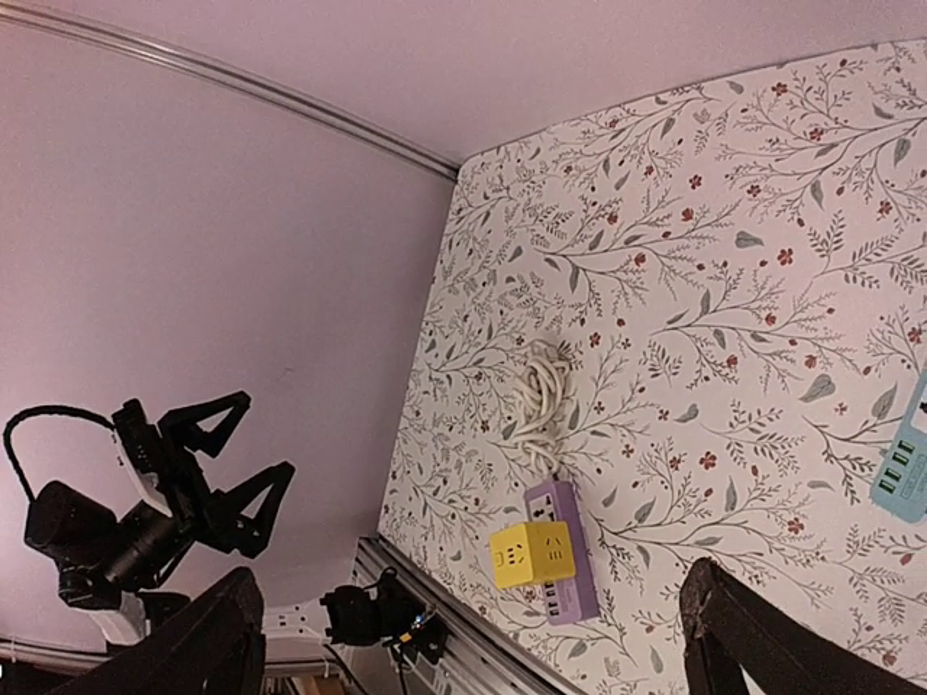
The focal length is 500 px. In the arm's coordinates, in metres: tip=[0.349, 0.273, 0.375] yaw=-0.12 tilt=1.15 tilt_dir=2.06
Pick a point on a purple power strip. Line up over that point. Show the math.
Purple power strip: at (571, 601)
Going straight down, the gripper lands at: (840, 517)
Offset right in the image: about -0.269 m
Offset up in the image: about -0.049 m
Image right, in the arm's axes = (cos(yaw), sin(yaw)) = (cos(-0.12), sin(-0.12)) = (0.993, -0.120)
Image up, in the arm's axes = (-sin(yaw), cos(yaw)) = (0.120, 0.993)
Move = offset right * image right + offset up * image up = -0.269 * (0.993, -0.120) + (-0.049) * (0.120, 0.993) = (-0.273, -0.016) m
Goal = tip + move = (0.349, 0.273) + (-0.273, -0.016) = (0.076, 0.257) m
Distance to move = sqrt((-0.273)^2 + (-0.016)^2) = 0.273 m
Lined up before the move (within 0.02 m)? 0.273 >= 0.02, so no
